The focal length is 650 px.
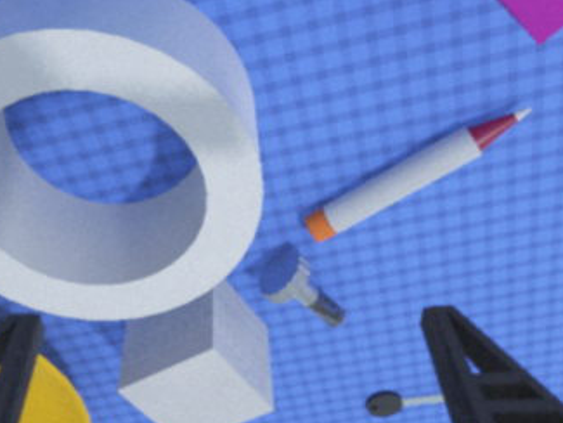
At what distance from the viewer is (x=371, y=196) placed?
0.258m

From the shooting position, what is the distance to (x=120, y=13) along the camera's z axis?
0.606 ft

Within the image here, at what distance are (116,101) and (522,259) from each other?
18.9 cm

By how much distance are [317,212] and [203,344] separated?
0.070m

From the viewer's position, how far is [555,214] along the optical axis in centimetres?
28.6

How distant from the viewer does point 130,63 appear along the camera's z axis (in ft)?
0.580

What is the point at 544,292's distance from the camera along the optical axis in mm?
314

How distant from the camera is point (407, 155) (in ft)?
0.857

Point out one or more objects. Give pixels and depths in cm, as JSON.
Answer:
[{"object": "bolt", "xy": [293, 283], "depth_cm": 26.8}, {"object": "key", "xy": [397, 401], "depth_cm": 35.2}, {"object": "marker", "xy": [407, 175], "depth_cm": 25.4}, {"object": "block", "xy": [198, 364], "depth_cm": 25.6}]

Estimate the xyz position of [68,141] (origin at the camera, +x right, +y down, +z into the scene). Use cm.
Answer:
(-8.1, -2.7, 24.4)

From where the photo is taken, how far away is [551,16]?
0.181 meters

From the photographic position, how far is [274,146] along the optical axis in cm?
25.3

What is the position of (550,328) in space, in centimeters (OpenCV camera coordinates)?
(13.0, 5.7, 33.0)
